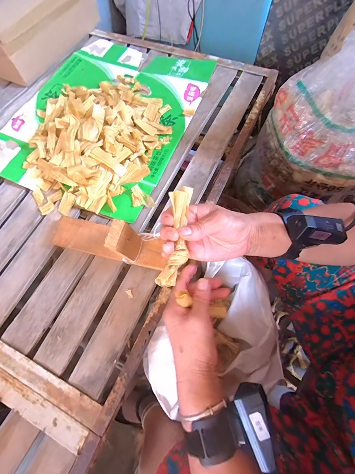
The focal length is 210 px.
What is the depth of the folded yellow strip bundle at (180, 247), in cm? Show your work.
Opposite edges: (185, 186), (168, 287)
Actual size: about 12.8 cm
Size in the image = sqrt((185 - 168)^2 + (287 - 186)^2) = 102 px
Distance = focal length * actual size / size in the image = 210 * 12.8 / 102 = 26.4 cm
